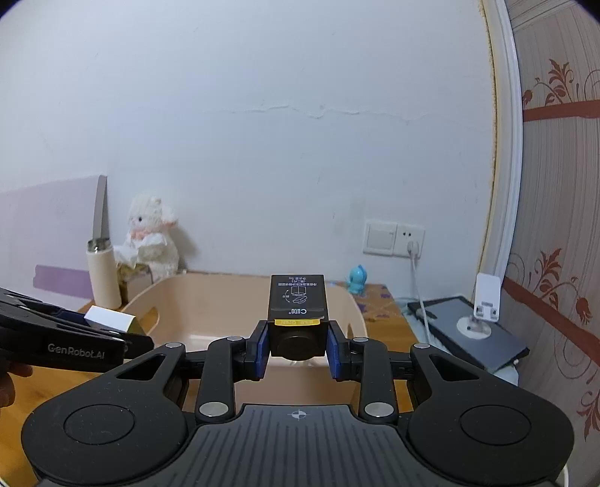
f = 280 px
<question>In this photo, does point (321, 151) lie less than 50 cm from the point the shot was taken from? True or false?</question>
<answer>False.</answer>
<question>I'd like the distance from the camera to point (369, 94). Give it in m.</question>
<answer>The camera is 0.63 m from point (369, 94).</answer>
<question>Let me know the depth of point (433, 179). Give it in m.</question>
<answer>It's 0.69 m away.</answer>
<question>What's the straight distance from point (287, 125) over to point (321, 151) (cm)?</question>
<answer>That's roughly 11 cm.</answer>
